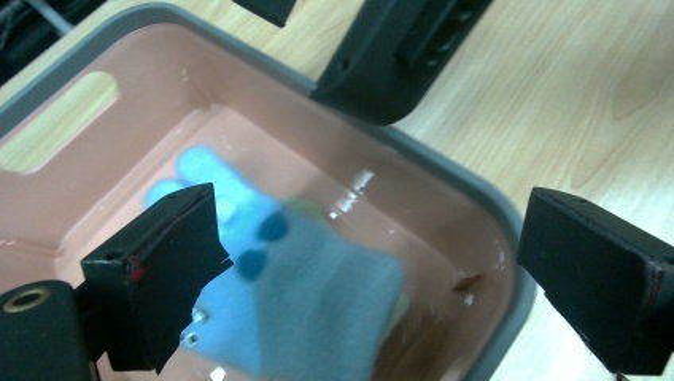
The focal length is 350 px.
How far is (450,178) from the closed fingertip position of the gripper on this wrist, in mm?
42

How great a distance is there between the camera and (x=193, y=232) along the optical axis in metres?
0.073

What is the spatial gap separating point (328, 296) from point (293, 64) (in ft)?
0.713

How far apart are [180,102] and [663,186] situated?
32.9 cm

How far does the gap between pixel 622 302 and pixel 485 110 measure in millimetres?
197

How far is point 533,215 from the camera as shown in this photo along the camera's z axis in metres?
0.095

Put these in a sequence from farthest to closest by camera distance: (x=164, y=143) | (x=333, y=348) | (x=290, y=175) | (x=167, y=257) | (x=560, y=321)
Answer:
(x=164, y=143), (x=290, y=175), (x=560, y=321), (x=333, y=348), (x=167, y=257)

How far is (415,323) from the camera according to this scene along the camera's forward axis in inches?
7.54

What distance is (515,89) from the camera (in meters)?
0.245

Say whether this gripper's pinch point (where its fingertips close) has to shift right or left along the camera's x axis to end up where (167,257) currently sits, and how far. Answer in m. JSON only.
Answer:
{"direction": "left", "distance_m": 0.040}

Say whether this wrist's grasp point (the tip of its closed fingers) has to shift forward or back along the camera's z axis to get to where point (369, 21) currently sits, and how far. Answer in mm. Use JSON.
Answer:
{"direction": "back", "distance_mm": 43}

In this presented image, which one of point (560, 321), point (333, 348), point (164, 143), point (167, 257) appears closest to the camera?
point (167, 257)

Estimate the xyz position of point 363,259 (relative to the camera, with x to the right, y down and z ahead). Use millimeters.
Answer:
(10, 27, 138)

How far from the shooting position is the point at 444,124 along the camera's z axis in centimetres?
24.3

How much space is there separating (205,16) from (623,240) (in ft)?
1.231

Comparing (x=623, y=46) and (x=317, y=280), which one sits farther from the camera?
(x=623, y=46)

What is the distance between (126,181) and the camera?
265mm

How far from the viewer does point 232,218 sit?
15.8cm

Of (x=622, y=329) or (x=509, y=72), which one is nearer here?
(x=622, y=329)

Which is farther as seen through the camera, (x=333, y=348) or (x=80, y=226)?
(x=80, y=226)

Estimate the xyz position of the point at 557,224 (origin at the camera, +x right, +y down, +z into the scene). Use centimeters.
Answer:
(5.5, 0.8, 8.5)

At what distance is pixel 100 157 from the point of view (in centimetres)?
24.6

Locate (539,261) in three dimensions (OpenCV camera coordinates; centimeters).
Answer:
(5.5, 1.9, 9.3)

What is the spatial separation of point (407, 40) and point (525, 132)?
0.636 feet

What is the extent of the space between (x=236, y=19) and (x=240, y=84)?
0.483ft

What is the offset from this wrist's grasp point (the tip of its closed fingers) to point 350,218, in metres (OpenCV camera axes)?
(-0.001, 0.010, 0.110)

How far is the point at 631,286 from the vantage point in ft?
0.213
